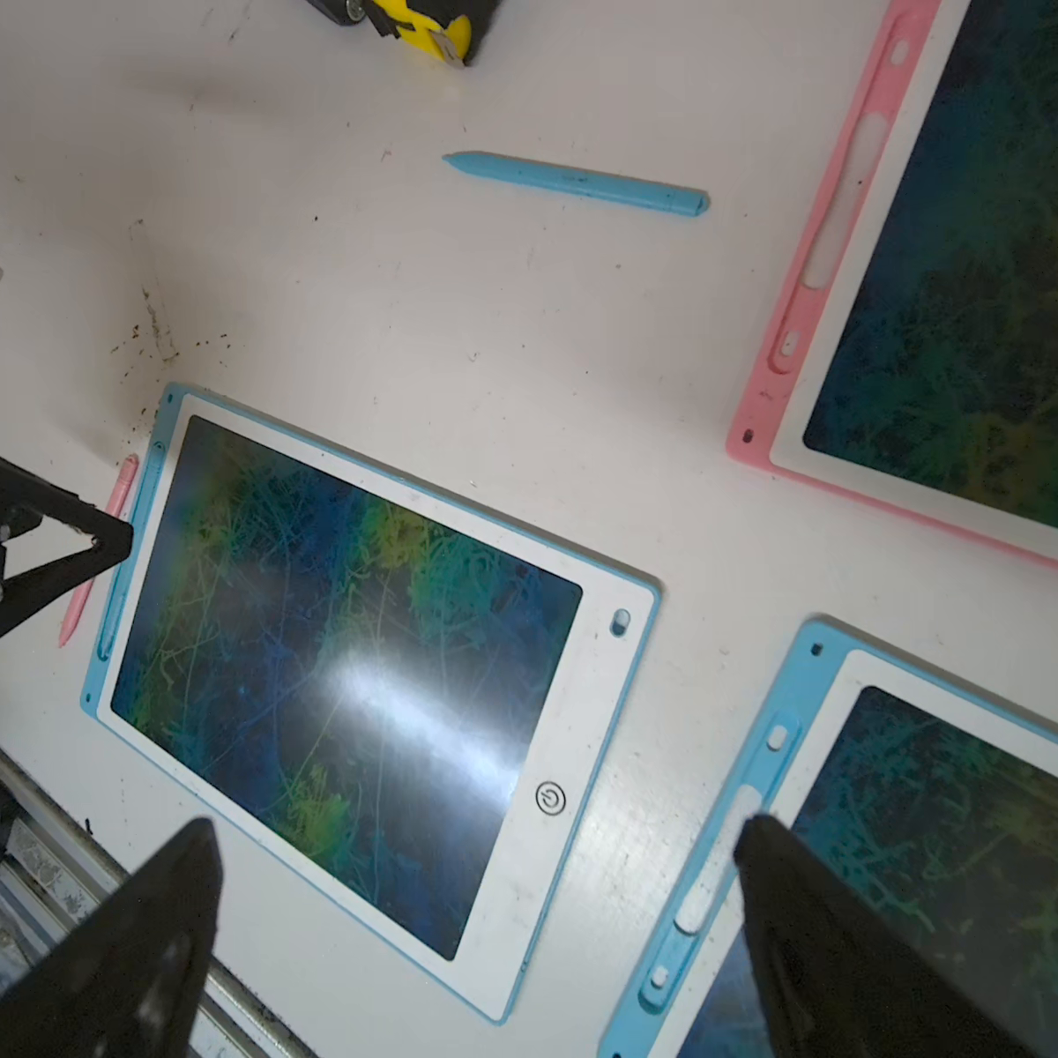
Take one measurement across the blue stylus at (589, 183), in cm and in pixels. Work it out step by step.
Actual size ≈ 12.0 cm
Opposite edges: (444, 158), (708, 205)
Size in pixels = √((708 - 444)² + (205 - 158)²) = 268 px
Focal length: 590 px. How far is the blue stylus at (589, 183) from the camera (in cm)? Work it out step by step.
Distance = focal length · actual size / size in pixels = 590 · 12.0 / 268 = 26.4 cm
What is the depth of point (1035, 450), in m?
0.193
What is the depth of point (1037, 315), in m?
0.194
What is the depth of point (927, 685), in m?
0.202
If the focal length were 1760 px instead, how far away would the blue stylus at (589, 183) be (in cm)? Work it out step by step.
Distance = focal length · actual size / size in pixels = 1760 · 12.0 / 268 = 78.8 cm
